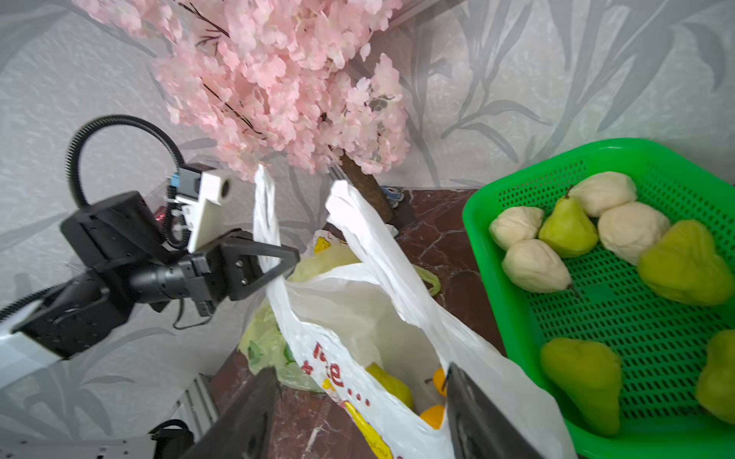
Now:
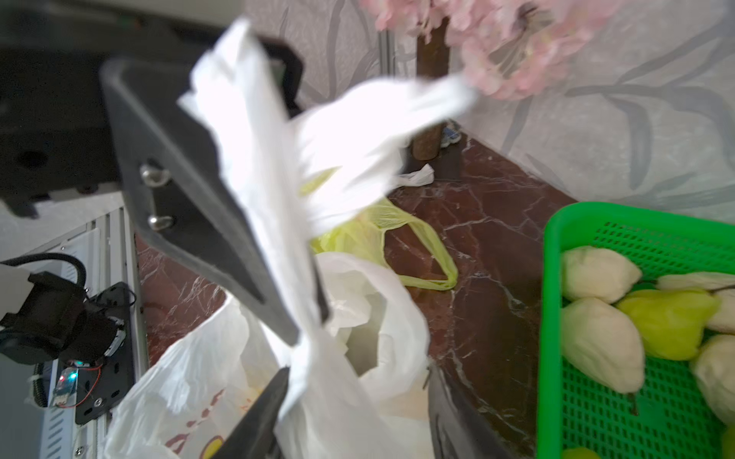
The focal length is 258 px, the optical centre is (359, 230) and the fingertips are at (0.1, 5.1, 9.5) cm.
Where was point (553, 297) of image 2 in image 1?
[480, 255]
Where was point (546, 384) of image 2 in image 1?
[493, 307]
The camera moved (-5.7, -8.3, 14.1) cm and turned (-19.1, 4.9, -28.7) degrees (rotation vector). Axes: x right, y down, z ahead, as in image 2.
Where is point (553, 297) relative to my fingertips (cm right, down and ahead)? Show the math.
Match in image 1: (480, 255)
Lens distortion: small
With the camera's turn undone = (480, 255) rotated by (19.1, -4.9, 28.7) degrees = (449, 220)
Parallax in x = 449 − 553 = -104 px
Pixels from centre = 449 − 359 = 90 px
Depth = (focal length × move right − pixels from centre × move ahead) ÷ parallax = (258 × (-5.7) − 90 × 14.1) ÷ (-104) = (-1470.6 − 1269) ÷ (-104) = -2739.6 ÷ (-104) = 26.3 cm
Right of the camera ≈ 19.9 cm
Down from the camera ≈ 6.3 cm
From the fingertips = (right, down, depth) − fingertips = (19.9, 6.3, 26.3) − (0.1, 5.1, 9.5) = (19.8, 1.2, 16.8) cm
Would the fingertips close on that exact spot? no
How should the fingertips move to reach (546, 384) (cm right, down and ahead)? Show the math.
Match in image 1: (493, 307)
Lens distortion: small
With the camera's turn undone = (493, 307) rotated by (19.1, -4.9, 28.7) degrees = (431, 265)
Parallax in y = 265 − 384 = -119 px
Pixels from centre = 265 − 230 = 35 px
Depth = (focal length × move down − pixels from centre × move ahead) ÷ parallax = (258 × (-8.3) − 35 × 14.1) ÷ (-119) = (-2141.4 − 493.5) ÷ (-119) = -2634.9 ÷ (-119) = 22.1 cm
Right of the camera ≈ 16.1 cm
Down from the camera ≈ 12.3 cm
From the fingertips = (right, down, depth) − fingertips = (16.1, 12.3, 22.1) − (0.1, 5.1, 9.5) = (16.0, 7.2, 12.6) cm
Would the fingertips close on that exact spot? no
